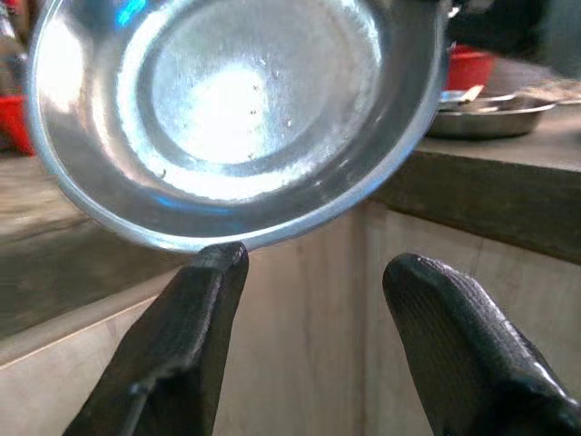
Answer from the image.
How far is the steel bowl located at (236, 109) from me, looking through this camera (centimeters)? No need to be exact. Reply in plain English. In this image, the depth of the steel bowl located at (236, 109) is roughly 18 cm.
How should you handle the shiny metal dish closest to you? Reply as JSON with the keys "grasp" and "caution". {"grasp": "pinch the rim between your two fingers", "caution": "the smooth metal may be slippery, so hold it firmly and move it slowly"}
Tell me the distance from the camera to the spot at pixel (69, 185). Measure in centimeters. No need to be exact. Reply in plain English. The spot at pixel (69, 185) has a depth from the camera of 15 cm.
So how far away from us is the spot at pixel (74, 139) in this picture (centimeters)? No need to be exact. Reply in plain English. The camera sees the spot at pixel (74, 139) at a depth of 17 cm.
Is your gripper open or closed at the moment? It is open.
Nearer to camera: the spot at pixel (34, 418), or the spot at pixel (379, 80)? Reply in plain English. The nearer to the camera, of the spot at pixel (34, 418) and the spot at pixel (379, 80), is the spot at pixel (379, 80).
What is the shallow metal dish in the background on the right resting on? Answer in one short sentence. It is resting on the countertop.
